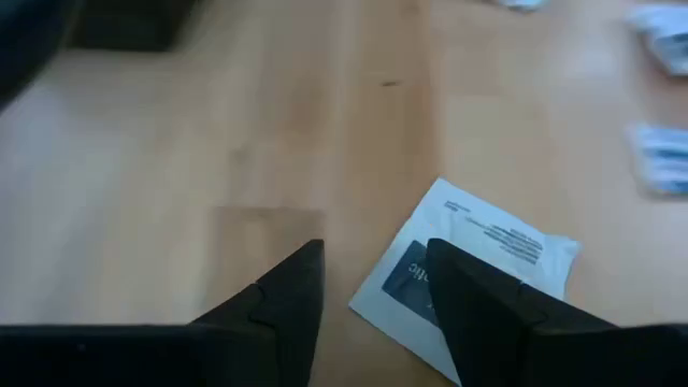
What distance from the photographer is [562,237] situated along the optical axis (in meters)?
0.118

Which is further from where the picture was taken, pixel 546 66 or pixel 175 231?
pixel 546 66

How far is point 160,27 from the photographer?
6.18 inches

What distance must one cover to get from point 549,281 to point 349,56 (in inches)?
4.88

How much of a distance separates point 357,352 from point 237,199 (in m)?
0.067

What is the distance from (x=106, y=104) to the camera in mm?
149

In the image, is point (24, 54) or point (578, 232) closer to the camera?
point (578, 232)

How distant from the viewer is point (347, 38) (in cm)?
16.9

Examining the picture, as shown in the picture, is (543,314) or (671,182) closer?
(543,314)

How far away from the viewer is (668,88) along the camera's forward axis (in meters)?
0.152

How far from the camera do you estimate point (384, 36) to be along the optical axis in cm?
17.0

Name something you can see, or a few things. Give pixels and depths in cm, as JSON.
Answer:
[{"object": "lone square white packet", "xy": [462, 224], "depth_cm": 12.1}]

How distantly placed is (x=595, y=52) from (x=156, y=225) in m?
0.206

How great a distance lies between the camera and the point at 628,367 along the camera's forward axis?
0.040m

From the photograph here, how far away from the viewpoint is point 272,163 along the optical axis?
134 millimetres

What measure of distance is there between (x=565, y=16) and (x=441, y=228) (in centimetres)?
14.2

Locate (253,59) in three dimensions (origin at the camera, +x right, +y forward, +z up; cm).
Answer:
(-4.4, 16.2, 6.4)

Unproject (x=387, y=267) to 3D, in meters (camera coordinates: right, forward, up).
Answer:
(0.013, 0.114, -0.023)
